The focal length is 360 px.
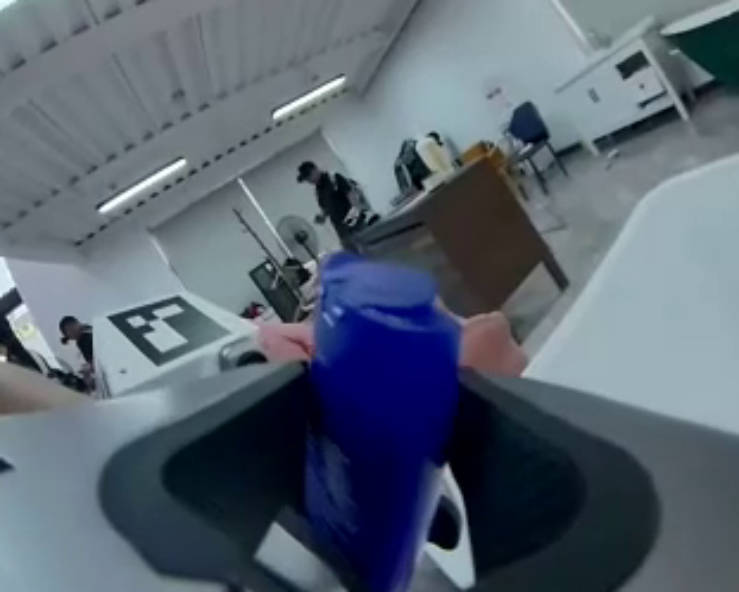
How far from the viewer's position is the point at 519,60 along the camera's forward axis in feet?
10.240

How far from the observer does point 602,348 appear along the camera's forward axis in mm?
456

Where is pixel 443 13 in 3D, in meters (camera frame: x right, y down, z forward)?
(0.894, -3.342, 3.337)

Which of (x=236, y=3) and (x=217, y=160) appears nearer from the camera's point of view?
(x=236, y=3)

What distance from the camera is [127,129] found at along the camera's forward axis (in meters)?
2.999

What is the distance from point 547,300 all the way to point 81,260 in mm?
5707

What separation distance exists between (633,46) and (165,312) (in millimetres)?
3262

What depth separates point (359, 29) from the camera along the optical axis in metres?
3.819

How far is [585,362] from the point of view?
0.449 meters

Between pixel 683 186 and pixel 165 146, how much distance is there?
4683 mm

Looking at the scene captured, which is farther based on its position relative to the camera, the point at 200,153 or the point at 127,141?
the point at 200,153

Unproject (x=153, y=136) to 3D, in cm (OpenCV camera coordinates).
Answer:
(-248.8, -165.8, 341.5)

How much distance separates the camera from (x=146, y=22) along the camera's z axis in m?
1.697

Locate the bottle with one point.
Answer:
(374, 448)

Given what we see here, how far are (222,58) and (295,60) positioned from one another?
119.2 centimetres

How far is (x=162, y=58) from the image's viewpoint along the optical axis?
7.730ft

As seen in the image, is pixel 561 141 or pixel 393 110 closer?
pixel 561 141

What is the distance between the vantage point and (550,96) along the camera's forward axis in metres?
3.164
